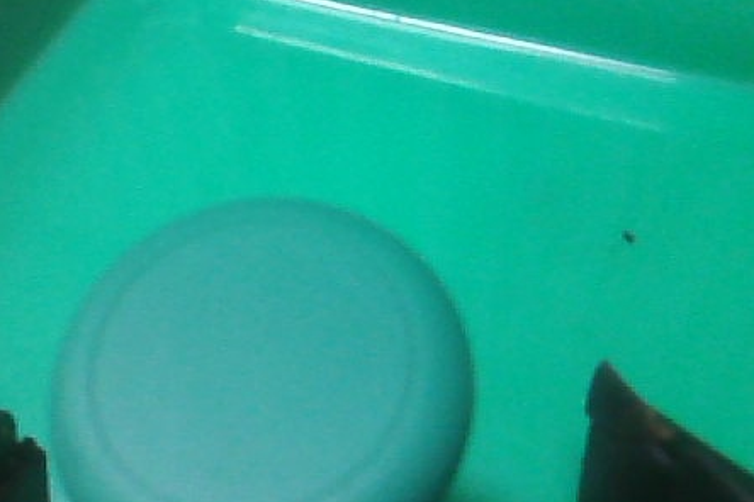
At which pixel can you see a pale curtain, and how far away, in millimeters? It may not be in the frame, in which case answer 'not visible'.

not visible

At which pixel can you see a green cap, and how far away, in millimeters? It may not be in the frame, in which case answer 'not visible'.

[260, 392], 72 mm

